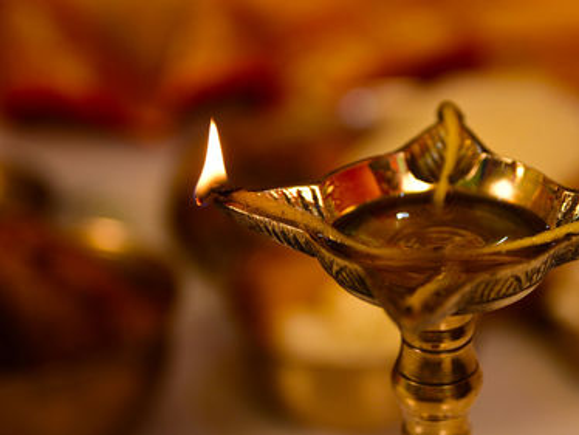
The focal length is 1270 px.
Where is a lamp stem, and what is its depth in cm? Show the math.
Position in the image: (438, 378)
Endpoints: (428, 434), (448, 318)
Size in pixels = √((448 - 428)² + (434 - 318)²) = 118 px
True size ≈ 2.8 cm
Depth = focal length × true size / size in pixels = 1270 × 2.8 / 118 = 30.1 cm
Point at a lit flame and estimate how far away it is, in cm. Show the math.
Position in the image: (211, 164)
Endpoints: (200, 203), (214, 121)
Size in pixels = √((214 - 200)² + (203 - 121)²) = 83 px
True size ≈ 2.0 cm
Depth = focal length × true size / size in pixels = 1270 × 2.0 / 83 = 30.6 cm
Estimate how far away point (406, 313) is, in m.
0.257
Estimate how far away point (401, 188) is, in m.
0.320
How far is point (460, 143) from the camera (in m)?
0.332
